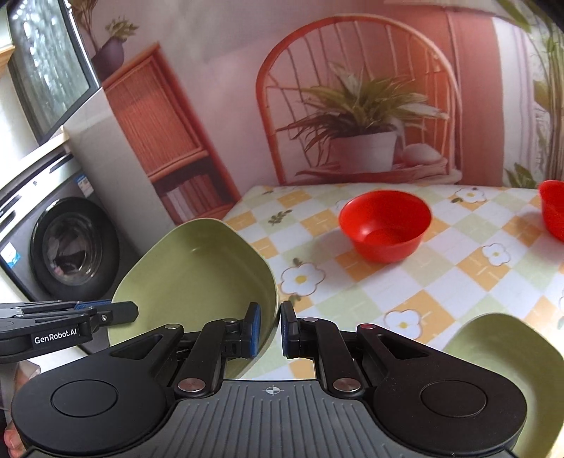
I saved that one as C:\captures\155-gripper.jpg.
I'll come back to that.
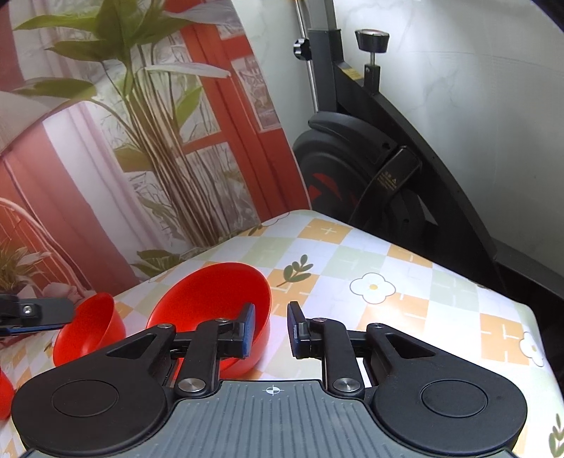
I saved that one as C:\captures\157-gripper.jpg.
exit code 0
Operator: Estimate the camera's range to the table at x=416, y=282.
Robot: 23.0 cm
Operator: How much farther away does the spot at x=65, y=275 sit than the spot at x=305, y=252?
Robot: 14.4 cm
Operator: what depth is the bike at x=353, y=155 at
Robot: 47.9 cm
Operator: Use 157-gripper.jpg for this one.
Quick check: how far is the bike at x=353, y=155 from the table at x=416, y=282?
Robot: 32.8 cm
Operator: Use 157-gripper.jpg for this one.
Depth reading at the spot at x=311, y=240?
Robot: 31.7 cm
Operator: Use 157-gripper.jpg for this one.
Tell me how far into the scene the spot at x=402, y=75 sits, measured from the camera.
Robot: 52.8 cm
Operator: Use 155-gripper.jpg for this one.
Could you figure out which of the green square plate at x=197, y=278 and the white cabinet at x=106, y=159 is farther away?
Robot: The white cabinet
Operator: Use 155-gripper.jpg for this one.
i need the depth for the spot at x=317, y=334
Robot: 8.6 cm
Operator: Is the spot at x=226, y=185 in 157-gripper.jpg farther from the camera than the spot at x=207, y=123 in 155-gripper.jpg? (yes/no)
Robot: No
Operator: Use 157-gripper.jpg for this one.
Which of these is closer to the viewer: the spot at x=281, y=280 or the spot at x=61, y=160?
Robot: The spot at x=281, y=280
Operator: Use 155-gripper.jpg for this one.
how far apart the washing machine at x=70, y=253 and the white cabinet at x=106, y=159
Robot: 51.3 cm
